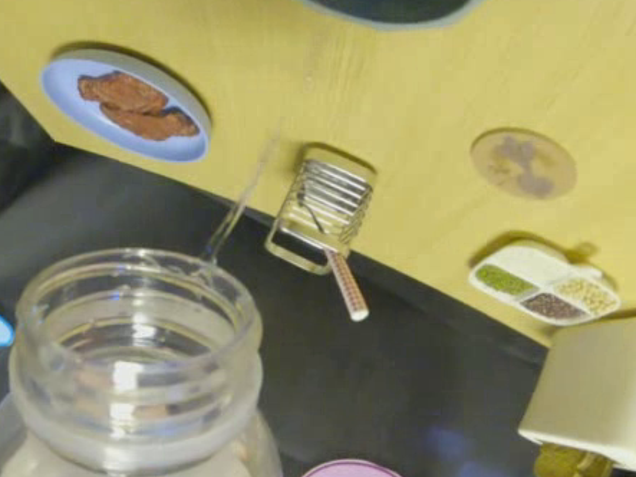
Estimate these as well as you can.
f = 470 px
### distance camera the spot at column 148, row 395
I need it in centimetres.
6.5

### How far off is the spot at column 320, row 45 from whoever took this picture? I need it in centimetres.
32.7

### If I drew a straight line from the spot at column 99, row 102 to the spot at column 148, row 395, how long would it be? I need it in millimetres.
512

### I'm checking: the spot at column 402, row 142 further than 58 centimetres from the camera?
no

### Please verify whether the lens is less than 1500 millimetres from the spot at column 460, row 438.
yes

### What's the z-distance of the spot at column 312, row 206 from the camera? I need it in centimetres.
45.2

